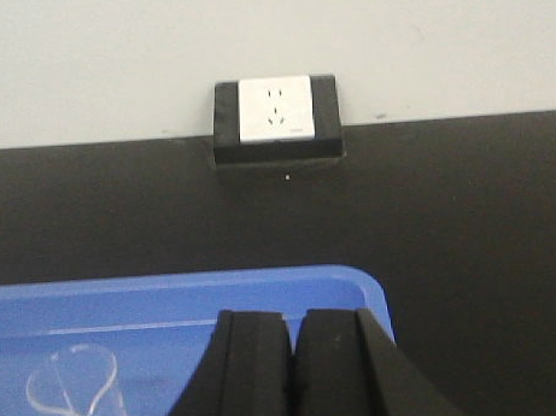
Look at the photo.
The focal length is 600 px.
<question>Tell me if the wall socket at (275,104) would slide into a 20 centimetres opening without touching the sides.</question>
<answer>Yes.</answer>
